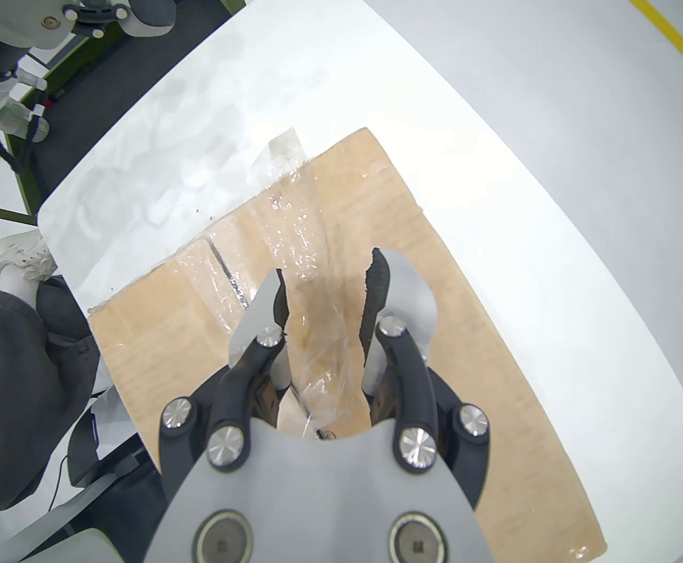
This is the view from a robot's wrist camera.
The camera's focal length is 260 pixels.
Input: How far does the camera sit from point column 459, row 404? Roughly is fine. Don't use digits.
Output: seven centimetres
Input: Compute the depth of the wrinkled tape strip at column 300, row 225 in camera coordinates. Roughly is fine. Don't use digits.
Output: fifteen centimetres
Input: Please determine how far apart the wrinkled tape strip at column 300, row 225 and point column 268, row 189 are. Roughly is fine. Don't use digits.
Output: three centimetres
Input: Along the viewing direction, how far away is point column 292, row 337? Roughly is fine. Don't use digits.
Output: fifteen centimetres
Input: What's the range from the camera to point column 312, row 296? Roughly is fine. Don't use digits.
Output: fifteen centimetres
